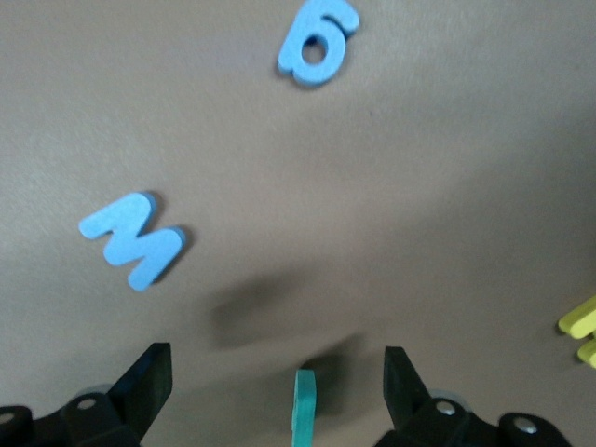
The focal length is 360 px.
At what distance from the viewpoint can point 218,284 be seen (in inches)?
6.46

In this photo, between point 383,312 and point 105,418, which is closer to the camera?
point 105,418

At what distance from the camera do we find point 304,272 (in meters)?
0.165

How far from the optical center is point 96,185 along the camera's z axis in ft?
0.502

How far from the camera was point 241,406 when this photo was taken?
0.177m

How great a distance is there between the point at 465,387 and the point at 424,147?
12.2 centimetres

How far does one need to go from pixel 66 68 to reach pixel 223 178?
7.5 centimetres

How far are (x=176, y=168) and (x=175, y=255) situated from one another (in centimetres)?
3.9

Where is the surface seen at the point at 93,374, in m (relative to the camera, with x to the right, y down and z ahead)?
(-0.098, 0.070, 0.170)

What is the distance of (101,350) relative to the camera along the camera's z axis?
0.168 metres

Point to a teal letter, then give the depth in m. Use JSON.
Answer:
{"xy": [304, 407], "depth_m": 0.150}

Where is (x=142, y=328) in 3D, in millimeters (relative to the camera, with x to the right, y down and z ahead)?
(-73, 47, 166)

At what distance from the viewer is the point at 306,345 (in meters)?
0.172

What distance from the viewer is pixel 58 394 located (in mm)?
171

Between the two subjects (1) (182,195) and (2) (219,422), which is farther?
(2) (219,422)

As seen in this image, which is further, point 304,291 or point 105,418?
point 304,291

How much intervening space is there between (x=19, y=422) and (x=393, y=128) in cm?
16.0

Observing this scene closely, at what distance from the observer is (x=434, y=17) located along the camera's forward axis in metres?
0.147
